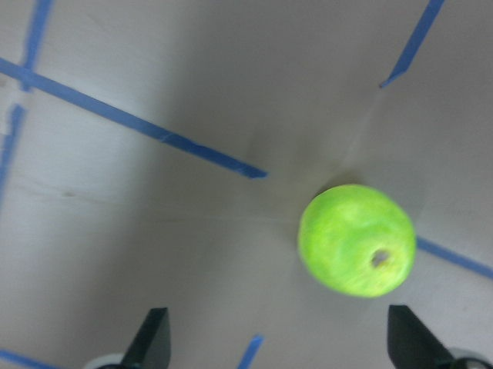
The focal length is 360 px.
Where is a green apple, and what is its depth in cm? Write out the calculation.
Position in the image: (357, 237)
Edge pixels: (299, 230), (414, 250)
Span in pixels = √((414 - 299)² + (250 - 230)²) = 117 px
True span ≈ 8.2 cm
Depth = focal length · true span / span in pixels = 360 · 8.2 / 117 = 25.2 cm
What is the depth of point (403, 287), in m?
0.317
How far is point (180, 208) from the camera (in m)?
0.287
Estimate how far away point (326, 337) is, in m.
0.327
